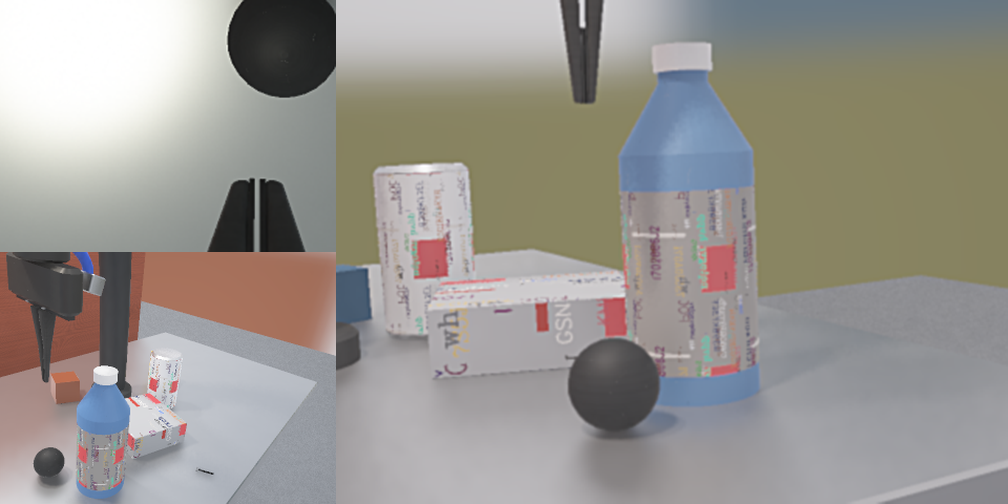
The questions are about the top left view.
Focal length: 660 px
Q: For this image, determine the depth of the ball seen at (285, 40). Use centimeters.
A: I'd estimate 22.1 cm.
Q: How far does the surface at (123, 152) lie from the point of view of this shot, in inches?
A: Its depth is about 11.5 in.
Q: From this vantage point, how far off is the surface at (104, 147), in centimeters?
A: About 29.3 cm from the camera.
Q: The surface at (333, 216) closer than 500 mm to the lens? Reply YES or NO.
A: YES
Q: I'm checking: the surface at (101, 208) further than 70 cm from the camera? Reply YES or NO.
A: NO
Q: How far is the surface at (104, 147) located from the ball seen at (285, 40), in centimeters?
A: Best guess: 10.5 cm.
